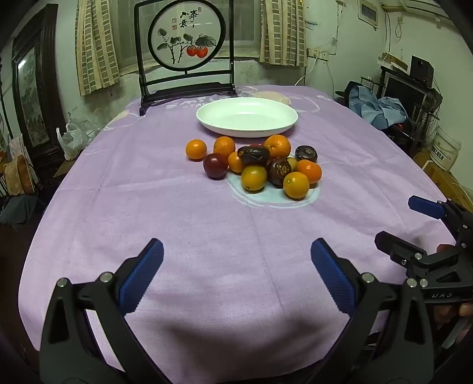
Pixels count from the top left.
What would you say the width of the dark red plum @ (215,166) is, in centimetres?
3.8 centimetres.
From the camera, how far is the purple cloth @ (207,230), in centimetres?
21.7 centimetres.
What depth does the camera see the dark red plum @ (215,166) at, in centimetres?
27.3 centimetres.
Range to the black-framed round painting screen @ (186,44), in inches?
18.8 inches.
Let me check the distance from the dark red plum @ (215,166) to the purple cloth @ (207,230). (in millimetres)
101 millimetres.
